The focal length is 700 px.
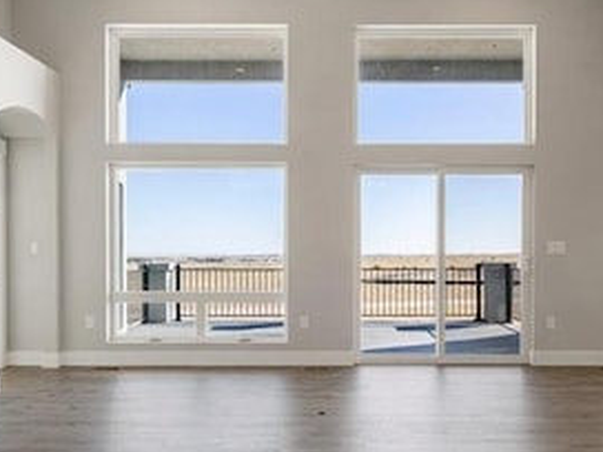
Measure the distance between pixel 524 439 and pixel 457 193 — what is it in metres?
3.37

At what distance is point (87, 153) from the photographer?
22.9 ft

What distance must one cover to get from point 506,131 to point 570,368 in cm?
241

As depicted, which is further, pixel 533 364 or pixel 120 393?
pixel 533 364

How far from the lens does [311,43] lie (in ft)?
22.6

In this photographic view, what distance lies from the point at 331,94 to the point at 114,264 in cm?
272

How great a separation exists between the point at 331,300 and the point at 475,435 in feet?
9.28

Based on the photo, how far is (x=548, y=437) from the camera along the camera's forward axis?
4034 millimetres

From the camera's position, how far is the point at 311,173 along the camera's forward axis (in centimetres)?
685

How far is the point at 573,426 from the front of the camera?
169 inches

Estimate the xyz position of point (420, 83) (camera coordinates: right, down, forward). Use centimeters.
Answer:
(120, -142, 705)

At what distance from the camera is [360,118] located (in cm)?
698

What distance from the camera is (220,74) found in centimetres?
711

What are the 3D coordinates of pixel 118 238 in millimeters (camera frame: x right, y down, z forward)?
(-1804, 135, 7085)

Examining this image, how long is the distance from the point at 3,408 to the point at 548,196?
201 inches

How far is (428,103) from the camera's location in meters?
7.04

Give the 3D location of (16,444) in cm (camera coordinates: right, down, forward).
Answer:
(-164, 127, 407)

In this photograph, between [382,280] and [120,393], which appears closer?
[120,393]

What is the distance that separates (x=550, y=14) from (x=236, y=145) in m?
3.32

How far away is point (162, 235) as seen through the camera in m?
7.09
